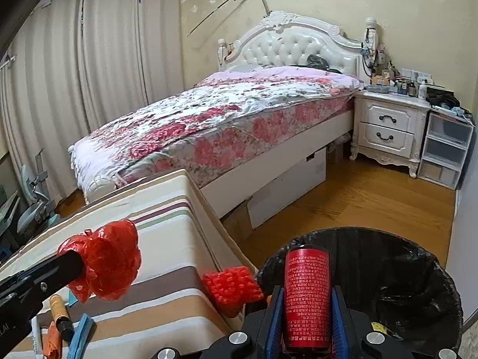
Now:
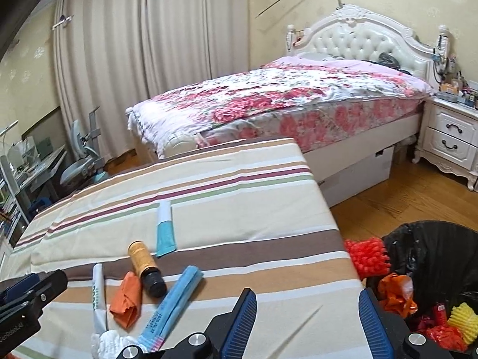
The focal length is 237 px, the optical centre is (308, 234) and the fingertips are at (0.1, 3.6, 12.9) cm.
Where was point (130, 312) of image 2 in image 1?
[54, 355]
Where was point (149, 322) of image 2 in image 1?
out of view
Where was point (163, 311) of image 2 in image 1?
[71, 352]
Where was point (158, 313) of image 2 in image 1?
[69, 354]
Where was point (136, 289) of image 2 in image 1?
[57, 335]
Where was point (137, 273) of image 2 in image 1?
[55, 322]
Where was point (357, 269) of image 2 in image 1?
[214, 301]
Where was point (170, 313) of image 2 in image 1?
[74, 353]
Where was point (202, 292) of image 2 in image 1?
[94, 335]
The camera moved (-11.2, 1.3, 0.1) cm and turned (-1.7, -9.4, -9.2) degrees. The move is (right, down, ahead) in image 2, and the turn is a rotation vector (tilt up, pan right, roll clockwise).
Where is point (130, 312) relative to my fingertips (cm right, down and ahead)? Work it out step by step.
Same point in image 1: (54, 355)
Lens distortion: too large to triangulate
Depth by eye ≈ 15.6 cm
Right of the camera ≈ -15.6 cm
Down from the camera ≈ 6.8 cm
From the fingertips = (right, down, depth) − fingertips = (-15.6, 6.8, 15.6) − (0.1, 3.6, 12.9) = (-15.7, 3.2, 2.7) cm
Between the fingers? no
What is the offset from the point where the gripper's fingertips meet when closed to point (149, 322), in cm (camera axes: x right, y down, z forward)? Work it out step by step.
Same point in image 1: out of view, so can't triangulate
Depth by eye ≈ 15.6 cm
Right of the camera ≈ -13.4 cm
Down from the camera ≈ 7.3 cm
From the fingertips = (right, down, depth) − fingertips = (-13.4, 7.3, 15.6) − (0.1, 3.6, 12.9) = (-13.5, 3.7, 2.7) cm
Between the fingers? no
